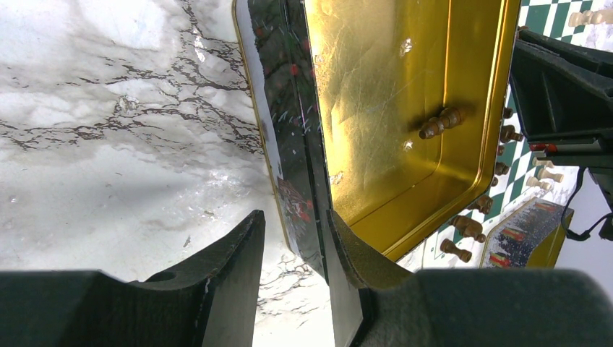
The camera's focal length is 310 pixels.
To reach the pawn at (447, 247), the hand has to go right.
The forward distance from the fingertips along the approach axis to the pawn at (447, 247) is 8.8 cm.
